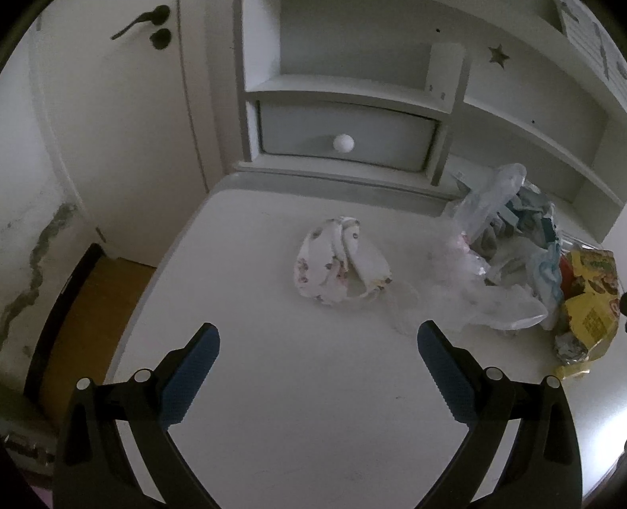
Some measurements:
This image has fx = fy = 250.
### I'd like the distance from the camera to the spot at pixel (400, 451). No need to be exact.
11 centimeters

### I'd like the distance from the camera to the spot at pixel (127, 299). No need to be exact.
86 centimeters

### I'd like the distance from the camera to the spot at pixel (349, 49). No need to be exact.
28 centimeters

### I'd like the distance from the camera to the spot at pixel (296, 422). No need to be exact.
12 centimeters

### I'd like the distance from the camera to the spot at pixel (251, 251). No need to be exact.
21 centimeters

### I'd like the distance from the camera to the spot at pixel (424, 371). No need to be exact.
14 centimeters

